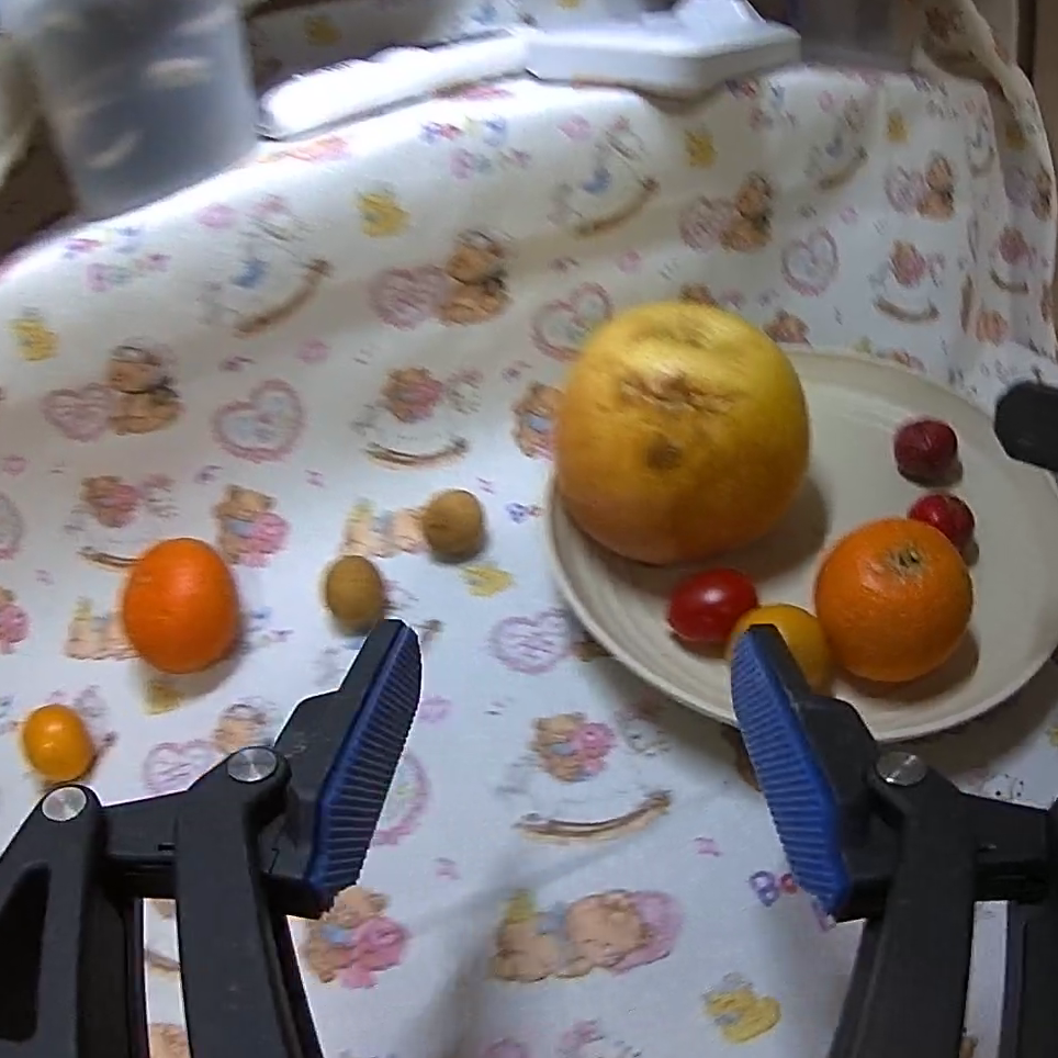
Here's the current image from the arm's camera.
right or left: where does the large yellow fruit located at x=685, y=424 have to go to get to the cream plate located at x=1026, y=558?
right
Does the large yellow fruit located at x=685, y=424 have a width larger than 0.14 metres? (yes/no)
no
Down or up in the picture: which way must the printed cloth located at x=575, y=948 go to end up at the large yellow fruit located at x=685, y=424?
up
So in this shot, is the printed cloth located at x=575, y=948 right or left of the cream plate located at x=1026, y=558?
left
